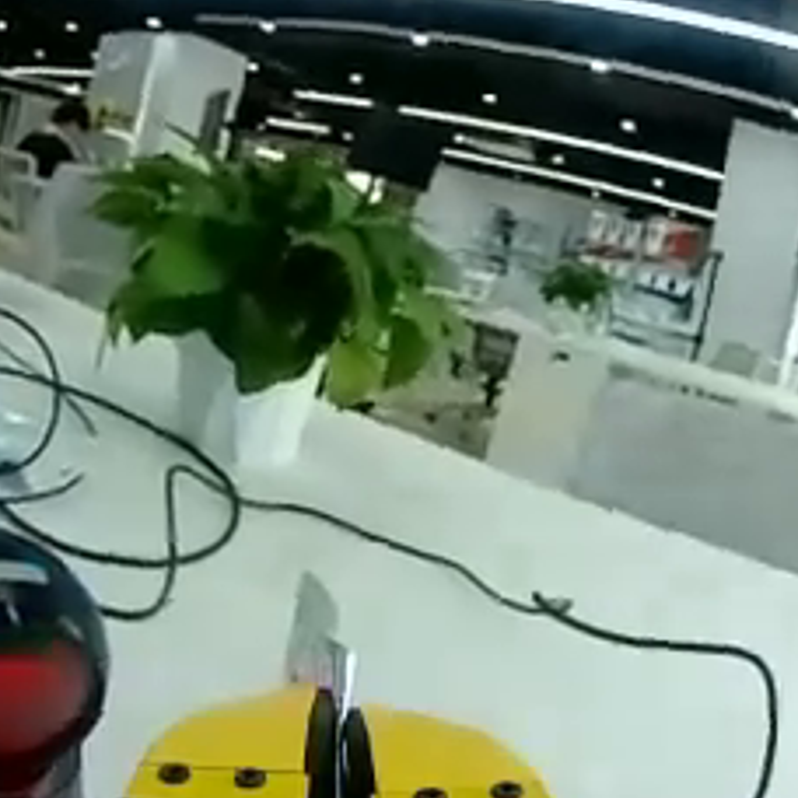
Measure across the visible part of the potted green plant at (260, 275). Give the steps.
Physical size ~ 28.5 cm
Endpoints: (169, 155), (357, 403)
Size in pixels = sqrt((357 - 169)**2 + (403 - 155)**2) = 311 px
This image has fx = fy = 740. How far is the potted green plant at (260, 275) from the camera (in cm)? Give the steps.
Depth = focal length * physical size / size in pixels = 740 * 28.5 / 311 = 67.8 cm
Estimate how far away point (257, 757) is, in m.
0.084
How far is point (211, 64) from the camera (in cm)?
505.5
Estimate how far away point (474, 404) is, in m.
4.231
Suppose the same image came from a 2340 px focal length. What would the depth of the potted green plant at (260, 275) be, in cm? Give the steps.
Depth = focal length * physical size / size in pixels = 2340 * 28.5 / 311 = 214.4 cm
